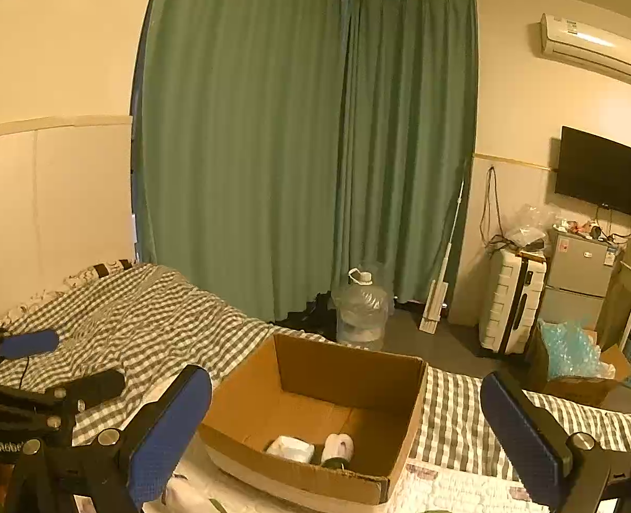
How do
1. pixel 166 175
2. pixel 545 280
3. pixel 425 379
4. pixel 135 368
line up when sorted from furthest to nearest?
pixel 545 280
pixel 166 175
pixel 135 368
pixel 425 379

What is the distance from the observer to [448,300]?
207.1cm

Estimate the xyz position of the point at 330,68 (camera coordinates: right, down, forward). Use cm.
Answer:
(7.1, -124.1, 188.2)

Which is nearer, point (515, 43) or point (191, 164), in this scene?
point (191, 164)

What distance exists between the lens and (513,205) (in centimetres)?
172.4

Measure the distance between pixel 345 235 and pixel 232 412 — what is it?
2.025 m

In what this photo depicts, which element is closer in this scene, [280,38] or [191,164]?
[191,164]

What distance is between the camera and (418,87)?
6.194 feet

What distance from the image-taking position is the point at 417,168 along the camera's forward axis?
6.590 feet

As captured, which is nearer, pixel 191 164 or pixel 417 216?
pixel 191 164

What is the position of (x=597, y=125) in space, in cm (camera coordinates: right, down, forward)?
(170.3, -86.3, 130.4)

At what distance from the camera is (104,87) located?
28.07 inches

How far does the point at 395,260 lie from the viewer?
225.8cm

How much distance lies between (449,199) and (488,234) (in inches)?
14.12

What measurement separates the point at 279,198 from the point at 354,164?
74.3cm

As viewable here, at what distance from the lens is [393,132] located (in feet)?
6.740

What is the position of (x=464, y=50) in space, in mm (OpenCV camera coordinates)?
(953, -1412, 1683)

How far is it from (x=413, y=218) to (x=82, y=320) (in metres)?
1.947

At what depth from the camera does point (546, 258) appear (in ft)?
4.571

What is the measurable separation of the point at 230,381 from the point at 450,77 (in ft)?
7.105

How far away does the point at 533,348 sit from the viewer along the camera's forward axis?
4.539 feet

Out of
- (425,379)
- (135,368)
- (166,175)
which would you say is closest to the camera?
(425,379)

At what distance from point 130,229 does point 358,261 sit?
172.7cm
